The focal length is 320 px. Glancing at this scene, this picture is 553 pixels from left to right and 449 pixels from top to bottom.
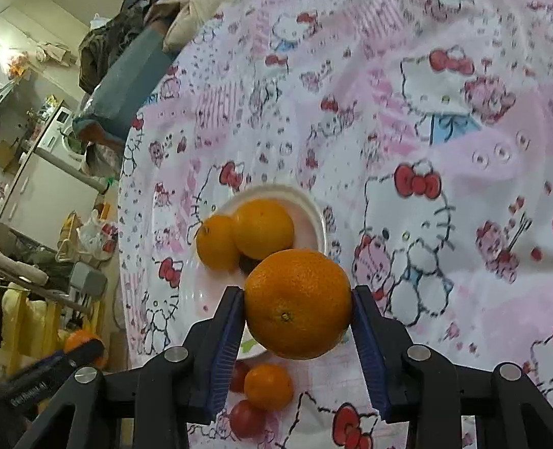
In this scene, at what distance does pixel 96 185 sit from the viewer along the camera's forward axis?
248.4cm

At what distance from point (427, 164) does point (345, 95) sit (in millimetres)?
165

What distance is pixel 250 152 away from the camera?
428 mm

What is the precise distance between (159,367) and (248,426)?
0.22 metres

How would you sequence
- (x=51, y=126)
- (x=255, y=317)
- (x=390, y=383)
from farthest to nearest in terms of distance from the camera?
(x=51, y=126)
(x=255, y=317)
(x=390, y=383)

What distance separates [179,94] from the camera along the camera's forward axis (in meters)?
0.56

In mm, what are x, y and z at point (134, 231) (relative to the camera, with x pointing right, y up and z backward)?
(-258, -14, -532)

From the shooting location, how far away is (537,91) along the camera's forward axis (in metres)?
0.18

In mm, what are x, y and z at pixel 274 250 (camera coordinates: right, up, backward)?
(-2, -25, -304)

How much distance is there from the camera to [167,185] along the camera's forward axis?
50.4 cm

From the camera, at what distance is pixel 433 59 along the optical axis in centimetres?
28.3

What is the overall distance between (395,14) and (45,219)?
262.4 centimetres

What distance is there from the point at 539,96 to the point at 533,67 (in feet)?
0.11

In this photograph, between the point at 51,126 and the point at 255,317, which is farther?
the point at 51,126

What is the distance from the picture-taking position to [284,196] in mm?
339

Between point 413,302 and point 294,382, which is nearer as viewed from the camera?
point 413,302

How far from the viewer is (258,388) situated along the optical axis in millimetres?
239

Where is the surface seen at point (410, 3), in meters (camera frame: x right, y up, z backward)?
(0.175, 0.298, -0.319)

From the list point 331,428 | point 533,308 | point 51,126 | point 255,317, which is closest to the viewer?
point 255,317

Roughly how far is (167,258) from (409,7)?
18.91 inches

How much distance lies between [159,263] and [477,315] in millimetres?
384

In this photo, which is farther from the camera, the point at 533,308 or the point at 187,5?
the point at 187,5

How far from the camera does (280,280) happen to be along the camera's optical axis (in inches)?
4.36
